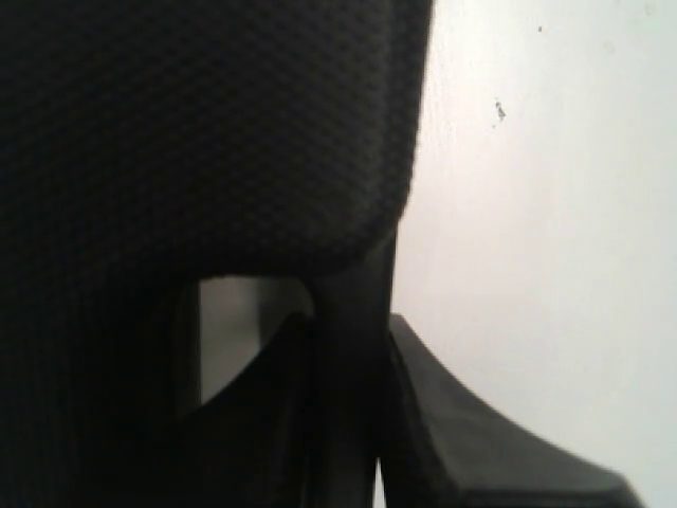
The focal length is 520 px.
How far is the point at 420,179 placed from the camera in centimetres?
13.0

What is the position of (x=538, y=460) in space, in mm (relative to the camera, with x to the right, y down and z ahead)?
(24, 27, 61)

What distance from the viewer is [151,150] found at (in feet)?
0.206

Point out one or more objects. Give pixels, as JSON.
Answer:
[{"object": "textured case", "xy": [212, 127]}]

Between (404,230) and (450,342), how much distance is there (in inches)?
1.39

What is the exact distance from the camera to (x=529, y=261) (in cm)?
14.0

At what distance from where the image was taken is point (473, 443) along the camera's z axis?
6.4 centimetres

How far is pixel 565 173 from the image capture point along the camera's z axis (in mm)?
134

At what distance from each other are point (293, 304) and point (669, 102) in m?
0.107

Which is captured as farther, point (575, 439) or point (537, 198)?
point (575, 439)

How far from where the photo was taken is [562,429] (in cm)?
15.6

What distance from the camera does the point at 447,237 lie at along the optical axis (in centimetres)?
13.6

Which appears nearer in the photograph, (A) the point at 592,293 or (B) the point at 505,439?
(B) the point at 505,439

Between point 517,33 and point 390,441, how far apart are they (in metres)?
0.100

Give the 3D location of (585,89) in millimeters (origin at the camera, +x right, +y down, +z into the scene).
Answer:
(61, -35, 129)

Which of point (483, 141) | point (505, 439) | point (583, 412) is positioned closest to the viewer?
point (505, 439)

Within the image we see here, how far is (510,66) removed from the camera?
0.125 m

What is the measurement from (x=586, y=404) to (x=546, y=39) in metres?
0.104
